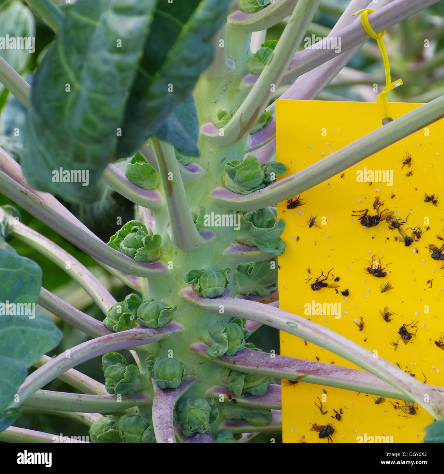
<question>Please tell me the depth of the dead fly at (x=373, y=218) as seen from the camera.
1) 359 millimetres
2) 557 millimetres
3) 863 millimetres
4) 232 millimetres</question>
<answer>1</answer>
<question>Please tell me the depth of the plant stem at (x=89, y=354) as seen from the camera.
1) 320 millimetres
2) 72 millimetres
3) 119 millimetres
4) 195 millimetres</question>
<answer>1</answer>
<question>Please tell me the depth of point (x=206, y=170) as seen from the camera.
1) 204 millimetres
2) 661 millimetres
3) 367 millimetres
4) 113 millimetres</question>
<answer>3</answer>
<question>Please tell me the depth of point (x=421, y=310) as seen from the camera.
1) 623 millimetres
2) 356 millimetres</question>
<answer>2</answer>
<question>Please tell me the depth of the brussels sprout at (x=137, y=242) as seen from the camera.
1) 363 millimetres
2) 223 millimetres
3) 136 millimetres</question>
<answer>1</answer>
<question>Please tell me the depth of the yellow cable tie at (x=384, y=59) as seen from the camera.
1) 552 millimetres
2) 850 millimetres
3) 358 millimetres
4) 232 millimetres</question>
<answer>3</answer>
